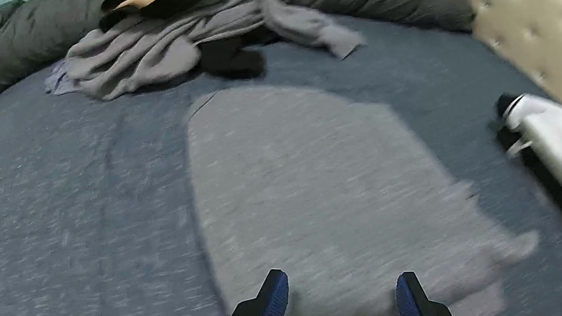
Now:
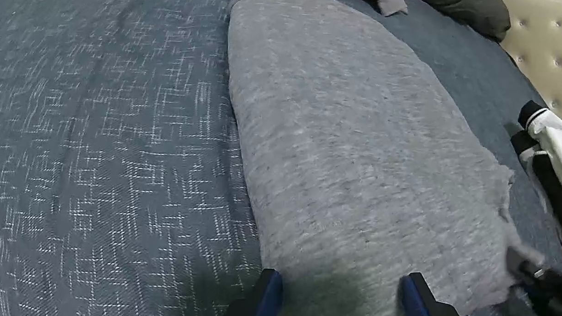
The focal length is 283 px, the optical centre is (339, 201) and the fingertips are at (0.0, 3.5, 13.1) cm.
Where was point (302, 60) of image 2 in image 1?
[242, 172]
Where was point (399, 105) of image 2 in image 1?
[333, 173]
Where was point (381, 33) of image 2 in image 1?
[319, 100]
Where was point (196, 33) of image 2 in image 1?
[168, 159]
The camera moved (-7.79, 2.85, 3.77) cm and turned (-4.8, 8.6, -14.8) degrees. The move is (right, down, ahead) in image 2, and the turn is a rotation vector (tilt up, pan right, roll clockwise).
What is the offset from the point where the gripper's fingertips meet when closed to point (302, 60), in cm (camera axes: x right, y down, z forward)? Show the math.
Same point in image 1: (242, 172)
Lens distortion: significant, but it mostly cancels in the depth
Without the rotation = (242, 172) rotated by (4.8, -8.6, 14.8) degrees = (205, 114)
Shift in x = 205 - 302 = -97 px
Pixels from centre = 205 - 339 = -134 px
Depth = (focal length × move right - pixels from centre × move ahead) / shift = (283 × (-7.79) - (-134) × 3.77) / (-97) = (-2204.57 - (-505.18)) / (-97) = -1699.39 / (-97) = 17.5 cm
Right of the camera ≈ -2.6 cm
Down from the camera ≈ -9.6 cm
From the fingertips = (right, down, depth) - fingertips = (-2.6, -9.6, 17.5) - (0.0, 3.5, 13.1) = (-2.6, -13.1, 4.4) cm
Would the fingertips close on that exact spot? no
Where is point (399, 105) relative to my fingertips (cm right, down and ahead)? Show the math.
Same point in image 1: (333, 173)
Lens distortion: small
Without the rotation = (333, 173) rotated by (4.8, -8.6, 14.8) degrees = (301, 142)
Shift in x = 301 - 399 = -98 px
Pixels from centre = 301 - 339 = -38 px
Depth = (focal length × move right - pixels from centre × move ahead) / shift = (283 × (-7.79) - (-38) × 3.77) / (-98) = (-2204.57 - (-143.26)) / (-98) = -2061.31 / (-98) = 21.0 cm
Right of the camera ≈ 4.7 cm
Down from the camera ≈ -7.5 cm
From the fingertips = (right, down, depth) - fingertips = (4.7, -7.5, 21.0) - (0.0, 3.5, 13.1) = (4.7, -11.0, 7.9) cm
Would the fingertips close on that exact spot? no
